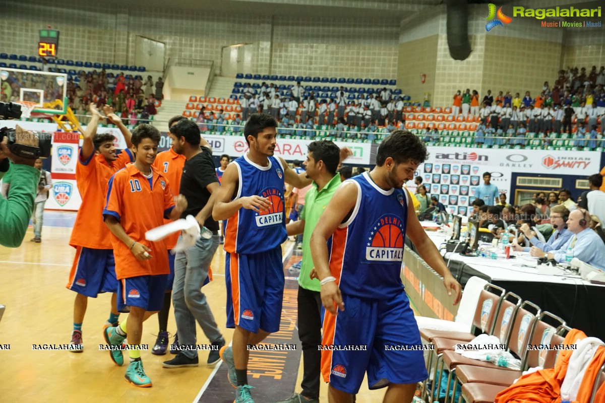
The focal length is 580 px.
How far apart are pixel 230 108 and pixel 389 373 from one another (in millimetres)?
23814

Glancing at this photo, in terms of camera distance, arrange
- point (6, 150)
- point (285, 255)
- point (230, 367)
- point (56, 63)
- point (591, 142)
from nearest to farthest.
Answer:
point (6, 150) < point (230, 367) < point (285, 255) < point (591, 142) < point (56, 63)

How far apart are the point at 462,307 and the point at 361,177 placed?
8.18 ft

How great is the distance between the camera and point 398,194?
131 inches

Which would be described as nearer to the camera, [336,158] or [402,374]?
[402,374]

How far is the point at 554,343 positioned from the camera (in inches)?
136

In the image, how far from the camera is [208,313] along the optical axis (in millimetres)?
5004

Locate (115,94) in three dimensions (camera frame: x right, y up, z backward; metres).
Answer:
(-8.56, 4.91, -26.77)

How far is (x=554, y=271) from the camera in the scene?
252 inches

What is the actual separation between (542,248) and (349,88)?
21.3 m

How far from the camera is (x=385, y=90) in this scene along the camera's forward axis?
2667 cm

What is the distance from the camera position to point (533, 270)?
251 inches

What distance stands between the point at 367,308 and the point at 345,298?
0.13m

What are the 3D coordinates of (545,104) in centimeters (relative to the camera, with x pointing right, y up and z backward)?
(962, 387, -2316)

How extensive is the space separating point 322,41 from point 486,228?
21.4 meters

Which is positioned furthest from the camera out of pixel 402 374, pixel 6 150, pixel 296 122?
pixel 296 122

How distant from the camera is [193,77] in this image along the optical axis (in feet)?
101

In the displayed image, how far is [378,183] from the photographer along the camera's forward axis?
324cm

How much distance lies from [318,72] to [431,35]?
6.44 meters

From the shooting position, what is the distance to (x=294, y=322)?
6.74 m

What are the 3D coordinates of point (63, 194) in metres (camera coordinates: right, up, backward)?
(-7.46, 0.21, -18.25)

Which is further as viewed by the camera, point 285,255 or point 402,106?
point 402,106

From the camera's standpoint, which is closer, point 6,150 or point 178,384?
point 6,150
